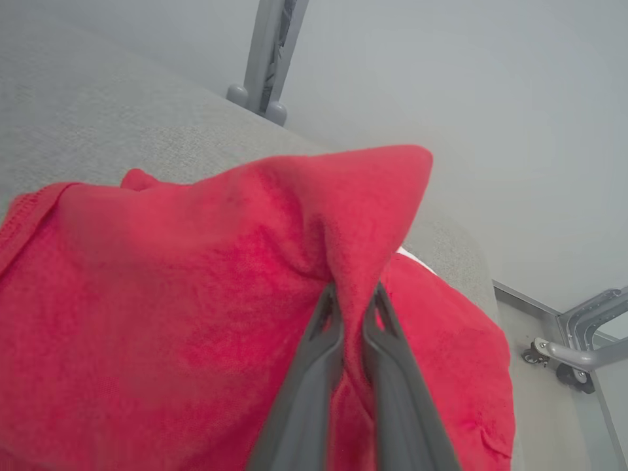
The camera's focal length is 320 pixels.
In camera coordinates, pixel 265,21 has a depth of 57 centimetres.
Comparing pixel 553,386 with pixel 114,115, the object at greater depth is pixel 553,386.
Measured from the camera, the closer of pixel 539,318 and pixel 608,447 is pixel 608,447.
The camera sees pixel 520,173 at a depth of 61 centimetres.
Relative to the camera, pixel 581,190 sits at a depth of 60 centimetres.
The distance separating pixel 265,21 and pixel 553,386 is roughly 106 centimetres.
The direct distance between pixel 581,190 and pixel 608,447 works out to 60 centimetres.
